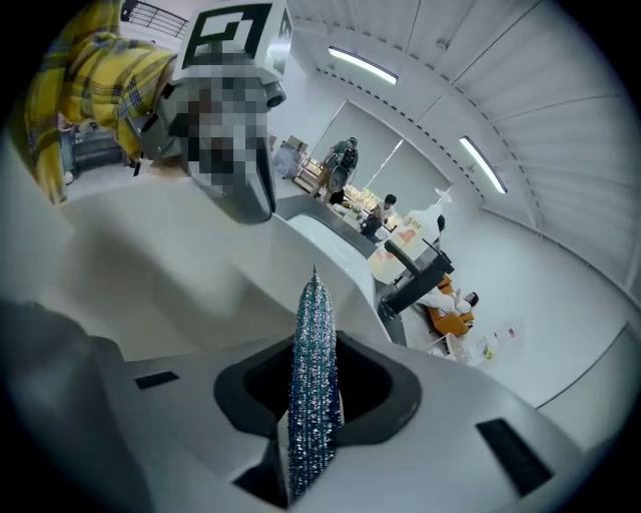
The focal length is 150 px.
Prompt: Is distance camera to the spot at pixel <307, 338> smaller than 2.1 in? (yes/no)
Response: No.

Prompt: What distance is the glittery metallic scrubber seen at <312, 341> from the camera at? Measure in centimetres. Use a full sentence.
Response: The glittery metallic scrubber seen at <312, 341> lies at roughly 7.6 cm from the camera.

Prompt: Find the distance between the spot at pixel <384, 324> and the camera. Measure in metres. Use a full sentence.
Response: The distance between the lens and the spot at pixel <384, 324> is 0.305 m.

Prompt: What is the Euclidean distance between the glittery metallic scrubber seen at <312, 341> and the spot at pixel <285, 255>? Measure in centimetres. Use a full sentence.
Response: A string stretched from the glittery metallic scrubber seen at <312, 341> to the spot at pixel <285, 255> would measure 10.9 cm.

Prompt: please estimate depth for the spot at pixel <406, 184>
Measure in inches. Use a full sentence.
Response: The spot at pixel <406, 184> sits 125.4 in from the camera.

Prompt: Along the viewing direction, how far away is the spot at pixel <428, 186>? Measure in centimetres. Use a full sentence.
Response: Measured from the camera, the spot at pixel <428, 186> is 303.5 cm away.

